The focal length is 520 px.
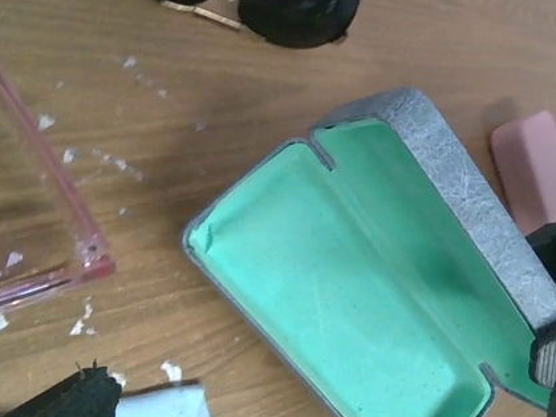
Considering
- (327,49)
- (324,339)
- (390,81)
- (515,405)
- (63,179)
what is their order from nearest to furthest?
(63,179) → (324,339) → (327,49) → (390,81) → (515,405)

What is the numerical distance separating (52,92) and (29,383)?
4.20 inches

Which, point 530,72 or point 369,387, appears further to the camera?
point 530,72

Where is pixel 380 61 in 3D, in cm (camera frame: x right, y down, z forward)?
(6.6, -9.5, 33.3)

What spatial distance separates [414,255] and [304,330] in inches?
2.23

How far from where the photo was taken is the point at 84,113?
213 millimetres

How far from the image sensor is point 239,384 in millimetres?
235

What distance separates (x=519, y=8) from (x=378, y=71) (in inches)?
9.59

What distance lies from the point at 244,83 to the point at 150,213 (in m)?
0.09

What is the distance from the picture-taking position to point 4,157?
194mm

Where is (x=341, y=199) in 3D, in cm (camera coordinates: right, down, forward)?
(2.7, -0.4, 21.8)

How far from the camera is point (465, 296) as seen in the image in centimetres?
19.9

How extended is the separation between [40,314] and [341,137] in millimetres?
125

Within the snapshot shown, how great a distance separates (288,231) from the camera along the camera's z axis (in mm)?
219

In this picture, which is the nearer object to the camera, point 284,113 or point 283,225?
point 283,225

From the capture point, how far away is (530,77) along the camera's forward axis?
0.47m

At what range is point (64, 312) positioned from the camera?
0.20 meters

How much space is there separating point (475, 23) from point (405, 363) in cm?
31.1

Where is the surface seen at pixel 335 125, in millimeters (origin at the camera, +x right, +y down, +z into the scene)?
(20, -29, 183)

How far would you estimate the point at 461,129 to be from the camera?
14.97 inches

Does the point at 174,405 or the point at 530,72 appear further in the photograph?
the point at 530,72

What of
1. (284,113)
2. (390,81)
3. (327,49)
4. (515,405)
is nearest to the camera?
(284,113)

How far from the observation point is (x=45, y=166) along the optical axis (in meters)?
0.20
